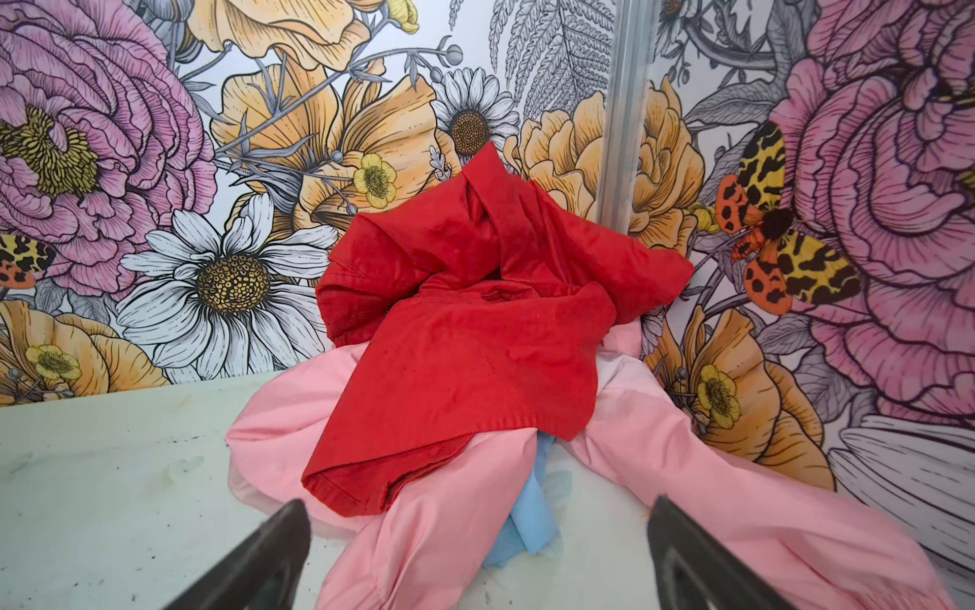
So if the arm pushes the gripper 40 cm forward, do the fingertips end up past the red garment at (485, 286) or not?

Yes

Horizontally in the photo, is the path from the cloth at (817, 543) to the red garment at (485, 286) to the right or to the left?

Left

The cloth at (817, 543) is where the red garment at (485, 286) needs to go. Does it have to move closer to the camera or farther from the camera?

Closer

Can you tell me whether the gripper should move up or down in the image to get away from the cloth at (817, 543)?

Up

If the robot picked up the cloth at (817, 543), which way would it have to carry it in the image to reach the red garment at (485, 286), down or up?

Up

